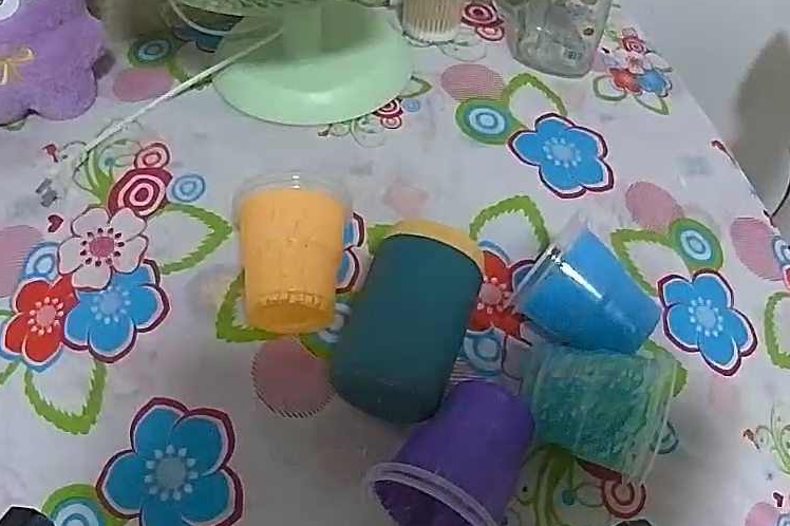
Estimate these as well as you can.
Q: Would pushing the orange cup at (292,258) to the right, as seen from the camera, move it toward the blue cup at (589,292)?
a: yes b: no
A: a
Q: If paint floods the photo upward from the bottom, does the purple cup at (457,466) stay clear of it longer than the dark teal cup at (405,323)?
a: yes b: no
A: b
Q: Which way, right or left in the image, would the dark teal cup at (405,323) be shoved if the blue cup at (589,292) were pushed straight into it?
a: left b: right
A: a
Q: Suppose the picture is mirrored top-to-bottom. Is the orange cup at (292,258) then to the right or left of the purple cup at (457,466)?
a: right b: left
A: b
